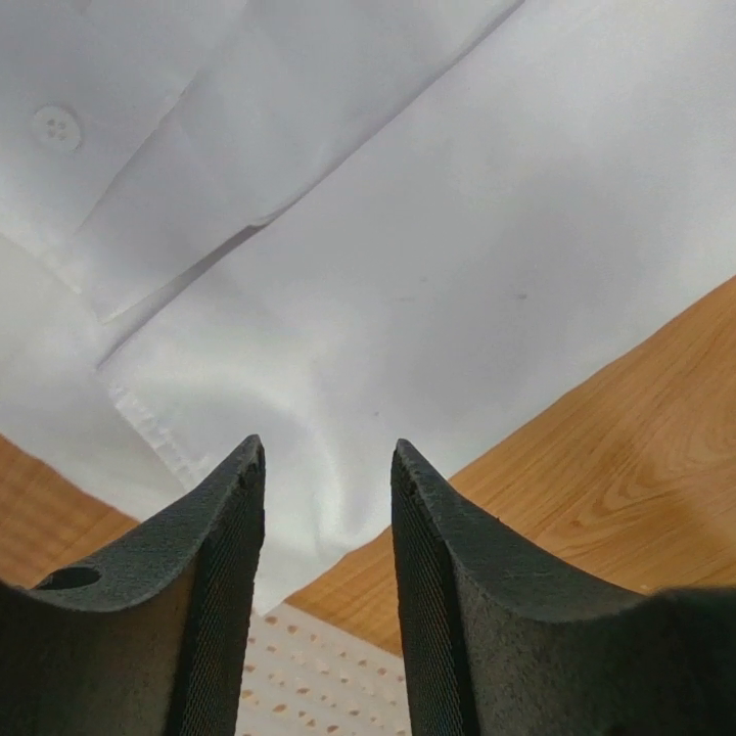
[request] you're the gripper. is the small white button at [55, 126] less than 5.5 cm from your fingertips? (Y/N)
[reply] N
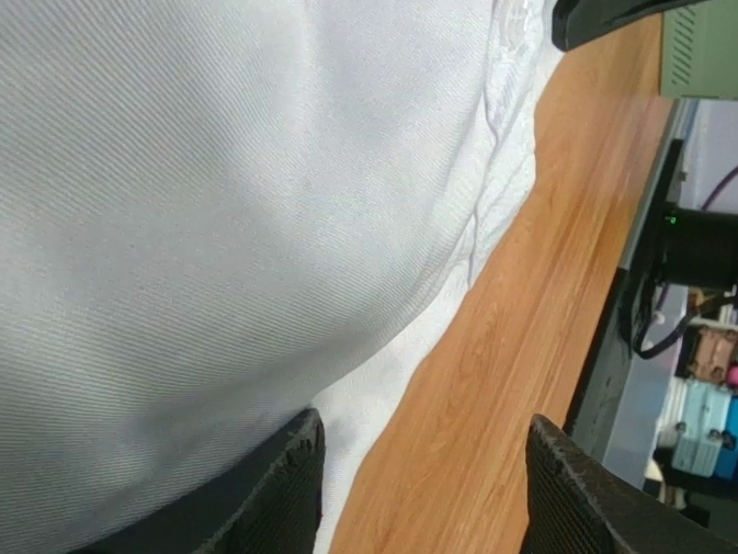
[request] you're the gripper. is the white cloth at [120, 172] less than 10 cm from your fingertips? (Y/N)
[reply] Y
